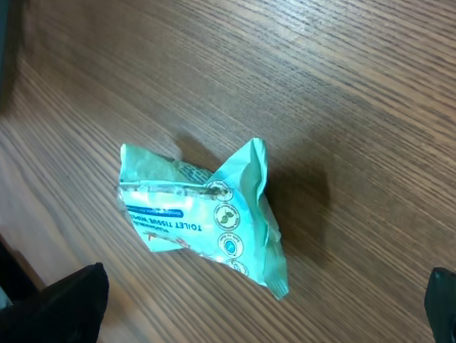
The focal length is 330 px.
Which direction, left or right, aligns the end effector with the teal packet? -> Left
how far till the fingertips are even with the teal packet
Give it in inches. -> 2.9 inches
